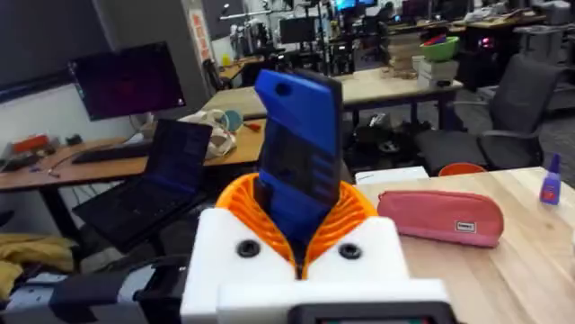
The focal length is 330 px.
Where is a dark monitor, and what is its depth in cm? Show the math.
Pixel: (126, 81)
Edge pixels: (120, 50), (132, 114)
Size in pixels = sqrt((132 - 120)^2 + (114 - 50)^2) = 65 px
Real size: about 32.4 cm
Distance from the camera = focal length * real size / size in pixels = 330 * 32.4 / 65 = 164.5 cm
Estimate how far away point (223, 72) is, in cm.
403.5
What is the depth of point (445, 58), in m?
2.08
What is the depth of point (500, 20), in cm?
400.0
